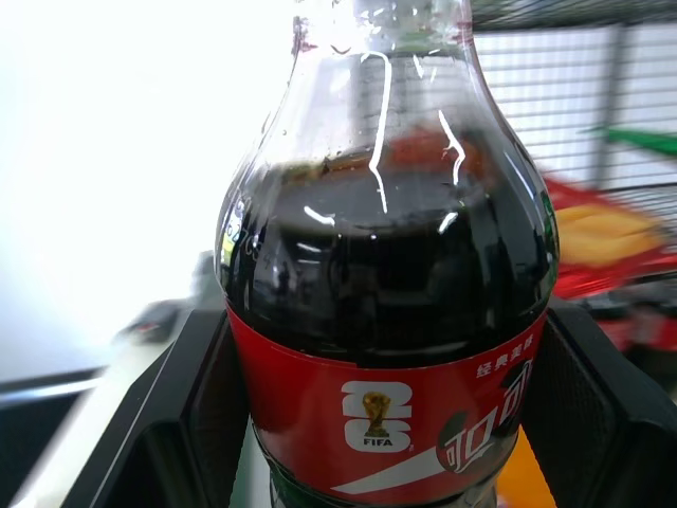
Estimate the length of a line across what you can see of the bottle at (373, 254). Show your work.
Real size: about 5.6 cm
Edges: (217, 254), (557, 254)
Size in the image = 557 - 217 = 340 px
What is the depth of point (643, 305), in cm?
37.0
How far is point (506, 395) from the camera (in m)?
0.066
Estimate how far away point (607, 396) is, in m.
0.061
